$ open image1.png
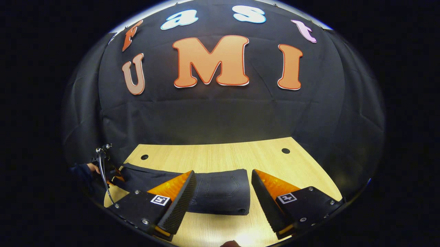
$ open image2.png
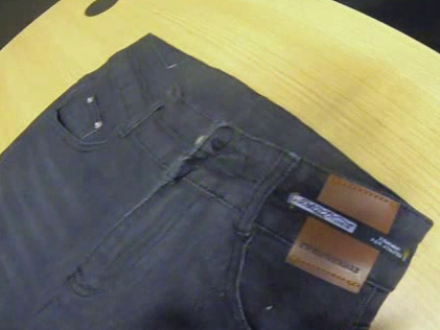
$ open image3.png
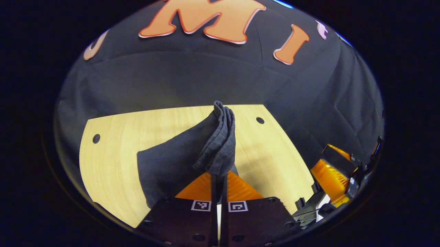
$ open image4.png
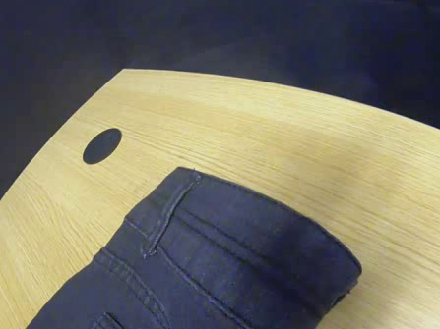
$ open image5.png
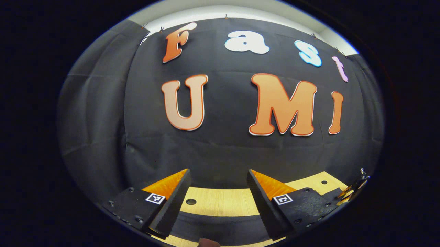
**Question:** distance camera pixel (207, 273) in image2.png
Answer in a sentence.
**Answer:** That's 7.2 inches.

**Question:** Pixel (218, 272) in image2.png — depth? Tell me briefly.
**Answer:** About 7.1 inches from the camera.

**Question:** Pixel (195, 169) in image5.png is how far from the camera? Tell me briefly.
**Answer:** About 24.0 inches.

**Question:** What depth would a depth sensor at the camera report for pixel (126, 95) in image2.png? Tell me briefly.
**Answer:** Around 11.2 inches.

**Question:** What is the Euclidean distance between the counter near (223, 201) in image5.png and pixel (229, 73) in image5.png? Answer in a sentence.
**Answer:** My estimate is 31.1 inches.

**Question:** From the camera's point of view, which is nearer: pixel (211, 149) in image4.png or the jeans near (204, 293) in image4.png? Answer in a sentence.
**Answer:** The jeans near (204, 293) in image4.png is the nearer one.

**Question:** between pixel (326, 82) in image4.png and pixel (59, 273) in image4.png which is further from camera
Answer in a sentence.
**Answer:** That's pixel (326, 82) in image4.png.

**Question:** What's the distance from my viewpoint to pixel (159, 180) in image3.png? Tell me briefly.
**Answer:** 11.2 inches, roughly.

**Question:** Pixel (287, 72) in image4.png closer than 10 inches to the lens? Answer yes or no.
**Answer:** No.

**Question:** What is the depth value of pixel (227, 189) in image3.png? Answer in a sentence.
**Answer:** It's roughly 3.7 inches from the lens.

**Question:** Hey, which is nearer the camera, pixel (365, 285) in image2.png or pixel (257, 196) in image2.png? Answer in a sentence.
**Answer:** That's pixel (365, 285) in image2.png.

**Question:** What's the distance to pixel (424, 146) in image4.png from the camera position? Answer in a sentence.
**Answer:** Its depth is about 8.6 inches.

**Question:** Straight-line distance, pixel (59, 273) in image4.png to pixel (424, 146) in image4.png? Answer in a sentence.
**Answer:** That's roughly 13.0 inches.

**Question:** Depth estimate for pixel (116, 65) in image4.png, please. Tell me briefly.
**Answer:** 18.7 inches from the camera.

